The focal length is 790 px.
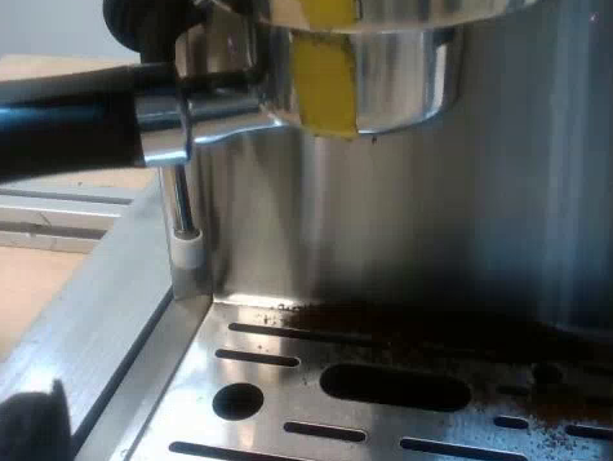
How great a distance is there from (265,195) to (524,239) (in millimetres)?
100

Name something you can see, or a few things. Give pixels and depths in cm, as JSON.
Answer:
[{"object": "coffee machine", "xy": [527, 207], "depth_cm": 28.6}]

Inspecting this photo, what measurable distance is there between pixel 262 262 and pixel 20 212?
0.219m

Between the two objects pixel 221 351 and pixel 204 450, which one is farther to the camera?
pixel 221 351

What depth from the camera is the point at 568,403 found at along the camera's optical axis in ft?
0.911

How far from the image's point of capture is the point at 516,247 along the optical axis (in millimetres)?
295

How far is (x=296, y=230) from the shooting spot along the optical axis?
31.5 cm

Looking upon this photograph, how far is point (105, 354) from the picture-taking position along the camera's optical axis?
0.329 m

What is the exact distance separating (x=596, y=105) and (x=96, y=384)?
213 mm

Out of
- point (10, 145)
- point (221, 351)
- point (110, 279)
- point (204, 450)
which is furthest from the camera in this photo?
point (110, 279)

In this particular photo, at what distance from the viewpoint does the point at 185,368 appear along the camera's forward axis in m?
0.308

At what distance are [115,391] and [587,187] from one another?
0.645 ft

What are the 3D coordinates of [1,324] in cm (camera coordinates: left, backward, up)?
(16.4, -43.1, -5.1)

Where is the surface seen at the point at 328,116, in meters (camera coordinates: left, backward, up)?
(-0.006, -0.212, 0.030)

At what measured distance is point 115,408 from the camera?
0.983 ft

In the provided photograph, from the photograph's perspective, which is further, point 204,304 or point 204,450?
point 204,304

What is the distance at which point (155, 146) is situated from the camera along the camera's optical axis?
0.700ft

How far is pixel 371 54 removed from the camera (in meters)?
0.200
